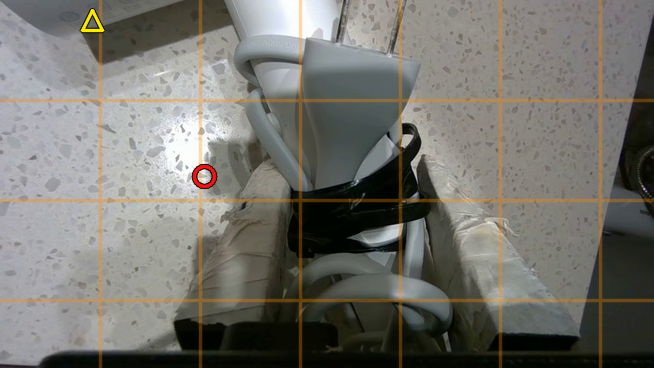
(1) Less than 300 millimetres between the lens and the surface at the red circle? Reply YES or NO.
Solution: YES.
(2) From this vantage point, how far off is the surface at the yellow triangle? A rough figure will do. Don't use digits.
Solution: One hundred nine millimetres.
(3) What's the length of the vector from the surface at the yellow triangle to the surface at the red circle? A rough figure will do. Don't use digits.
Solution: Sixty-seven millimetres.
